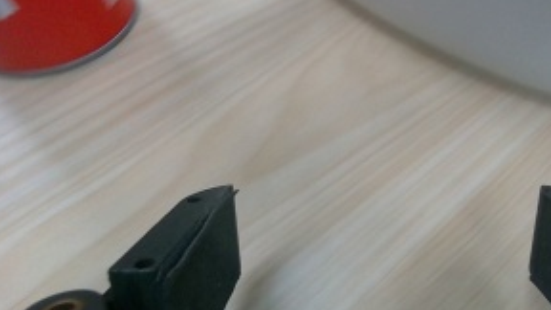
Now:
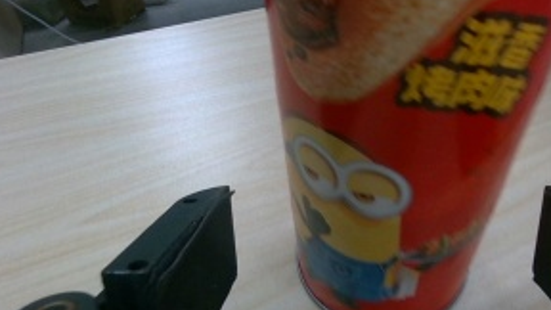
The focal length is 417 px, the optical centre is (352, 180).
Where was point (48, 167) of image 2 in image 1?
out of view
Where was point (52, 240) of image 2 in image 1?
out of view
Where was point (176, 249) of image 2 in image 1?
on the gripper
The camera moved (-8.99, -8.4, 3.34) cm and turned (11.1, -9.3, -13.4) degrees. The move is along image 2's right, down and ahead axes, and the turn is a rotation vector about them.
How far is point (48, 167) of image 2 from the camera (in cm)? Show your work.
Same point in image 1: out of view, so can't triangulate
Estimated depth ≈ 19.6 cm
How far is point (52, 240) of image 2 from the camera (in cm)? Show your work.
Same point in image 1: out of view, so can't triangulate
Estimated depth ≈ 16.8 cm
